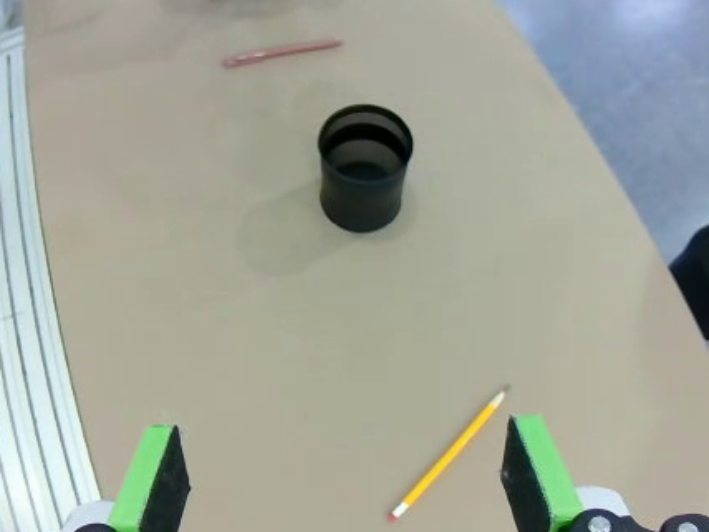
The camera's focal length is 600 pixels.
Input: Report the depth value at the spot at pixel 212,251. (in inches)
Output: roughly 22.7 in
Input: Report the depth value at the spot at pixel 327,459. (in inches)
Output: roughly 19.9 in
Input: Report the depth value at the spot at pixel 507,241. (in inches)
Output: roughly 23.3 in
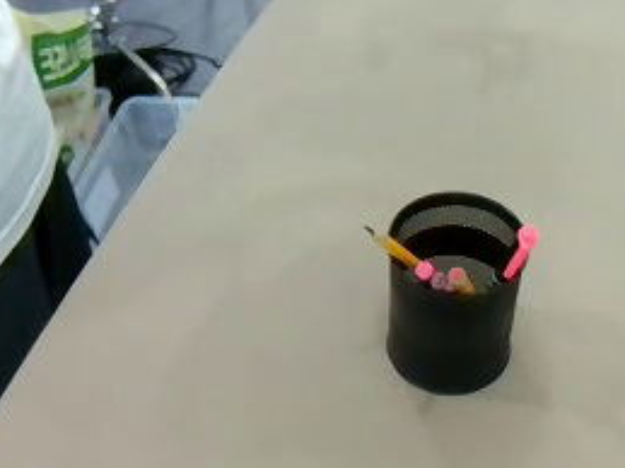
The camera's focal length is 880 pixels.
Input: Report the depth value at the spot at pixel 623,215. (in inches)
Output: roughly 25.4 in
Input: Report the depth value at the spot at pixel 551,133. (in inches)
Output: roughly 28.2 in
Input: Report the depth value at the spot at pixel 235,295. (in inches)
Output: roughly 24.3 in
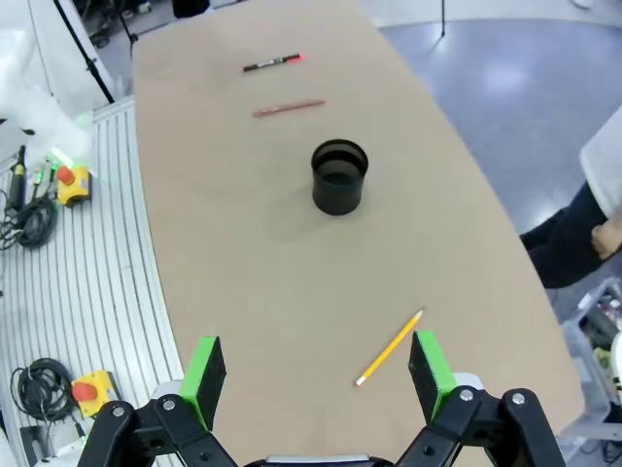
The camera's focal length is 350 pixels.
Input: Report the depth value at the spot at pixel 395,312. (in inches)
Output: roughly 20.4 in
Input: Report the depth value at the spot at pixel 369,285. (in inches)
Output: roughly 21.1 in
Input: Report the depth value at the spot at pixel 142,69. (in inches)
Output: roughly 28.7 in
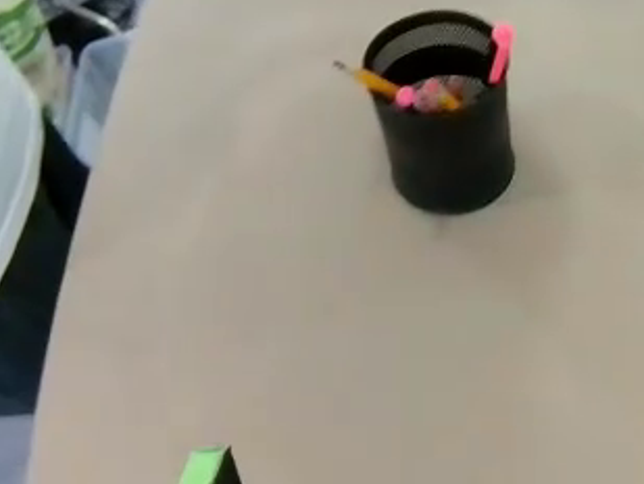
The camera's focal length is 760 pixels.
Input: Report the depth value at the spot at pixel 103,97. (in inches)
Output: roughly 77.5 in
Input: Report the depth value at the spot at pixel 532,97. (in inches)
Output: roughly 19.9 in
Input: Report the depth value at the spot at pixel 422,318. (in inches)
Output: roughly 17.5 in
